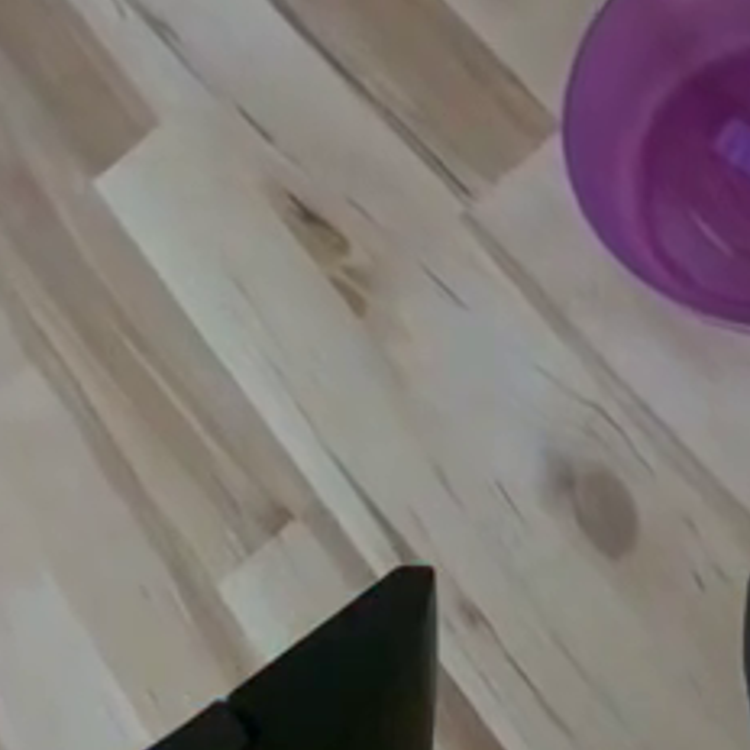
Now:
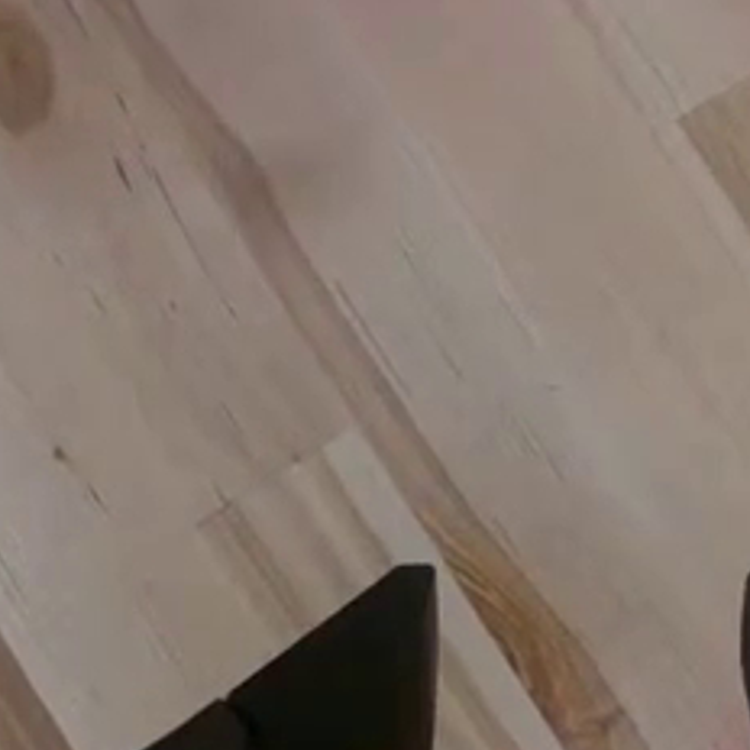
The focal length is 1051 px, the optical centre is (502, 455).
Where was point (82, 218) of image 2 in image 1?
[674, 619]
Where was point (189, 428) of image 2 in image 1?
out of view
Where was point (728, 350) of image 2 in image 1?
out of view
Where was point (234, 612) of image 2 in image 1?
out of view
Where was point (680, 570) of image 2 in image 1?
out of view
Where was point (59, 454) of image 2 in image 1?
out of view
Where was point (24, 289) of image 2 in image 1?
[638, 679]
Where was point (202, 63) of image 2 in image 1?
[747, 488]
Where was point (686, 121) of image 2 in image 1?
out of view
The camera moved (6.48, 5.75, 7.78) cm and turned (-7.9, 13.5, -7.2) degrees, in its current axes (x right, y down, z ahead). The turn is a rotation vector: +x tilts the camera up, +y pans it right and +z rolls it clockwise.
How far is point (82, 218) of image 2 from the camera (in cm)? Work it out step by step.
Same point in image 1: (674, 619)
Lens distortion: small
With the camera's turn undone = (674, 619) rotated by (7.9, -13.5, 7.2) degrees = (412, 476)
Disparity in x = 412 - 82 = 330 px
Pixels from centre = 412 - 502 = -90 px
Depth = (focal length * move right - pixels from centre * move ahead) / disparity = (1051 * 6.48 - (-90) * 7.78) / 330 = (6810.48 - (-700.2)) / 330 = 7510.68 / 330 = 22.8 cm
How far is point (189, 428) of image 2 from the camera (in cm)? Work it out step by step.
Same point in image 1: out of view, so can't triangulate
Estimated depth: about 22.4 cm
